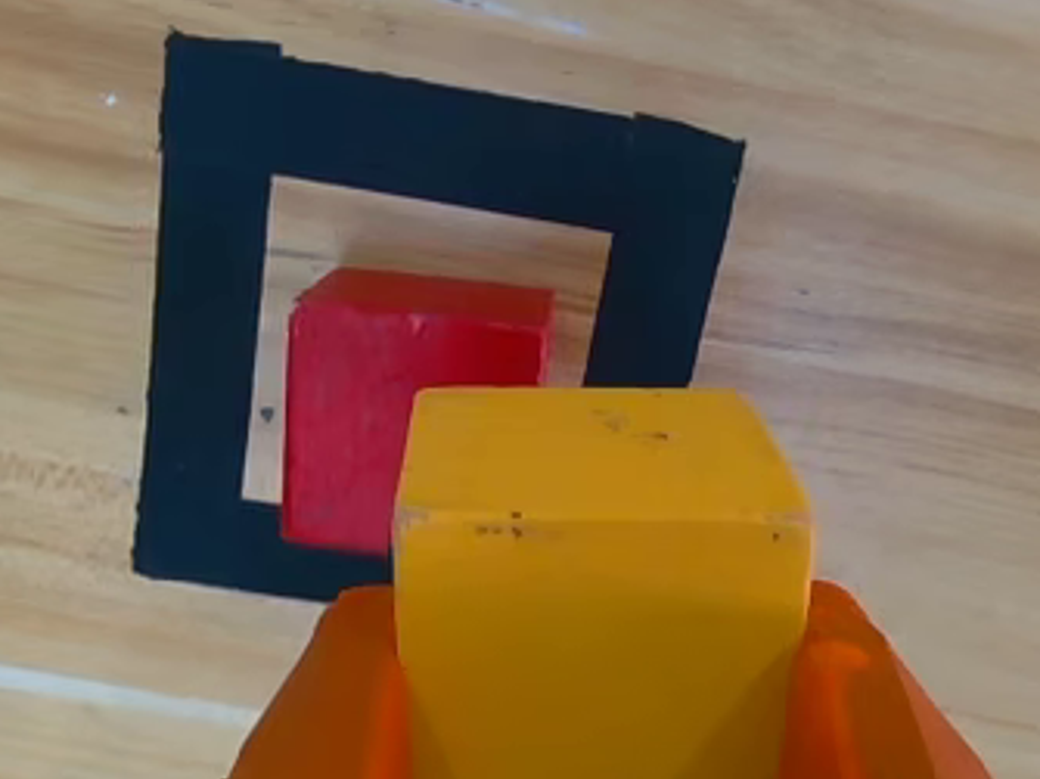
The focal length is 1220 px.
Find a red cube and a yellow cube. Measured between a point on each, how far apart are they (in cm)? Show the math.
Red cube: pixel (374, 336), depth ≈ 18.7 cm
Yellow cube: pixel (603, 547), depth ≈ 12.0 cm
Difference in the image plane ≈ 4.5 cm
Depth difference = 18.7 - 12.0 = 6.7 cm
Distance = √(difference in the image plane² + depth difference²) = √(4.5² + 6.7²) = 8.1 cm
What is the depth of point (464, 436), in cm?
13.6
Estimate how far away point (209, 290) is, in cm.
22.6
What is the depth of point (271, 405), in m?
0.234
